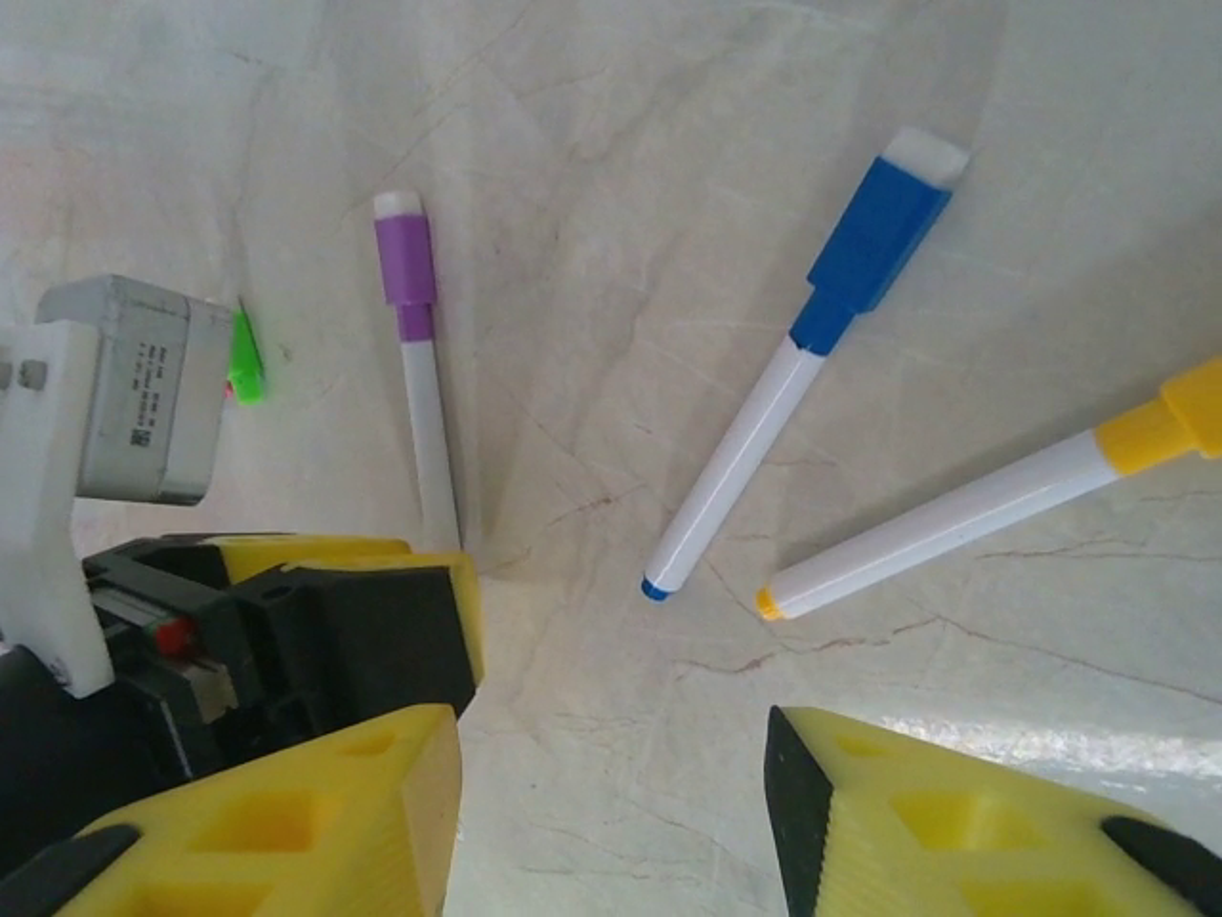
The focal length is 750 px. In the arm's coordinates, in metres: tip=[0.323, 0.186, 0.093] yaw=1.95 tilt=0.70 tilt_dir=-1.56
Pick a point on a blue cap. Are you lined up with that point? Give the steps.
Blue cap: pixel (875, 234)
Going straight down, the gripper lands at: (848, 565)
Offset right in the picture: about 0.005 m
Offset up in the picture: about 0.064 m
Picture right, in the arm's axes = (cos(yaw), sin(yaw)) = (cos(1.95), sin(1.95)) = (-0.370, 0.929)
Picture up, in the arm's axes = (-sin(yaw), cos(yaw)) = (-0.929, -0.370)
Move = offset right * picture right + offset up * picture up = 0.005 * (-0.370, 0.929) + 0.064 * (-0.929, -0.370) = (-0.061, -0.019) m
Goal = tip + move = (0.323, 0.186) + (-0.061, -0.019) = (0.262, 0.167) m
Distance to move = sqrt((-0.061)^2 + (-0.019)^2) = 0.064 m
Lined up (within 0.02 m)? 0.064 >= 0.02, so no
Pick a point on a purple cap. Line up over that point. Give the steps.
Purple cap: pixel (405, 268)
Going straight down, the gripper lands at: (848, 565)
Offset right in the picture: about -0.128 m
Offset up in the picture: about 0.062 m
Picture right, in the arm's axes = (cos(yaw), sin(yaw)) = (cos(1.95), sin(1.95)) = (-0.370, 0.929)
Picture up, in the arm's axes = (-sin(yaw), cos(yaw)) = (-0.929, -0.370)
Move = offset right * picture right + offset up * picture up = -0.128 * (-0.370, 0.929) + 0.062 * (-0.929, -0.370) = (-0.010, -0.142) m
Goal = tip + move = (0.323, 0.186) + (-0.010, -0.142) = (0.313, 0.044) m
Distance to move = sqrt((-0.010)^2 + (-0.142)^2) = 0.142 m
Lined up before moving (within 0.02 m)? 0.142 >= 0.02, so no
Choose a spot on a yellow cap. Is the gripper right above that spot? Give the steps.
Yellow cap: pixel (1167, 421)
Going straight down, the gripper lands at: (848, 565)
Offset right in the picture: about 0.049 m
Offset up in the picture: about 0.034 m
Picture right, in the arm's axes = (cos(yaw), sin(yaw)) = (cos(1.95), sin(1.95)) = (-0.370, 0.929)
Picture up, in the arm's axes = (-sin(yaw), cos(yaw)) = (-0.929, -0.370)
Move = offset right * picture right + offset up * picture up = 0.049 * (-0.370, 0.929) + 0.034 * (-0.929, -0.370) = (-0.050, 0.033) m
Goal = tip + move = (0.323, 0.186) + (-0.050, 0.033) = (0.273, 0.219) m
Distance to move = sqrt((-0.050)^2 + 0.033^2) = 0.060 m
Lined up (within 0.02 m)? 0.060 >= 0.02, so no
